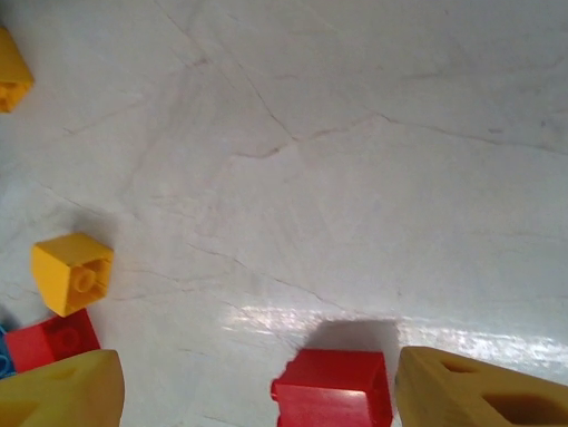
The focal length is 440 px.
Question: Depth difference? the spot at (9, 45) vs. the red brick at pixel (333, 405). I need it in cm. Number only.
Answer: 7.1

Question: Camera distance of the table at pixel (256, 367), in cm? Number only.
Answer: 21.9

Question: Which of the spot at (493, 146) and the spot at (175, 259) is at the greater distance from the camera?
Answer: spot at (175, 259)

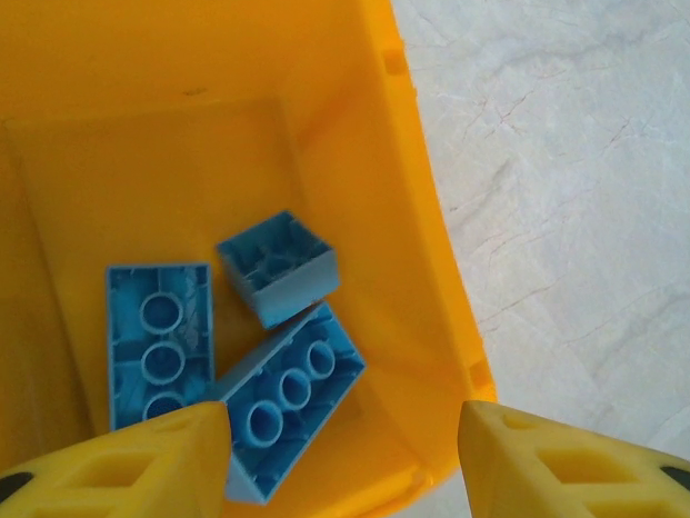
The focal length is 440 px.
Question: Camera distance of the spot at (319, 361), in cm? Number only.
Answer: 15.8

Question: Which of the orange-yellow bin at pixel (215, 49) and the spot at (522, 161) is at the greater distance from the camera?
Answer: spot at (522, 161)

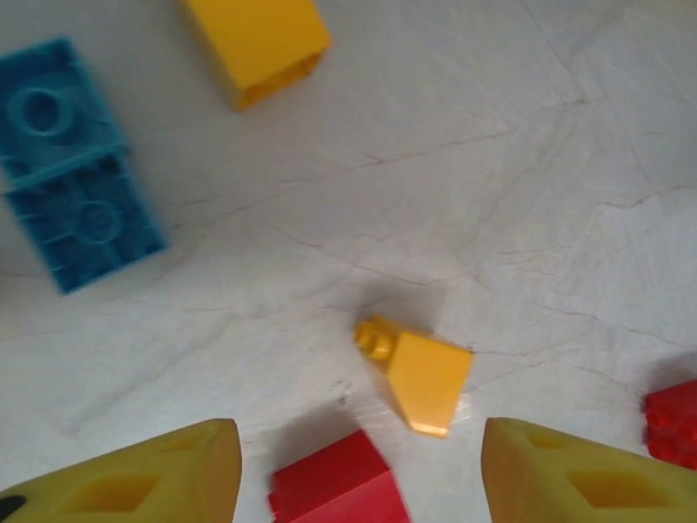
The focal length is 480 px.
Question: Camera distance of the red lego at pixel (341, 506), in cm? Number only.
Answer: 15.3

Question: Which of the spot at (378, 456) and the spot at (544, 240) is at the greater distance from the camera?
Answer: spot at (544, 240)

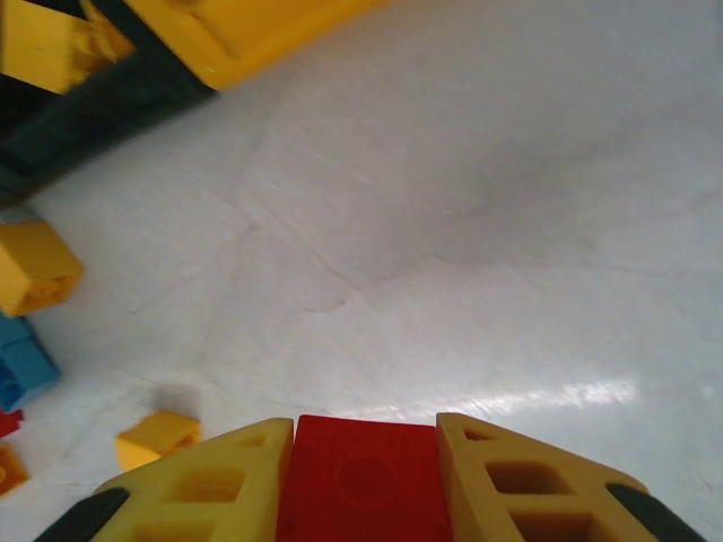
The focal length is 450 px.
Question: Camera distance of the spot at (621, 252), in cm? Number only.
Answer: 15.8

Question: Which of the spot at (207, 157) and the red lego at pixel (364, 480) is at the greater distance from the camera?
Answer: spot at (207, 157)

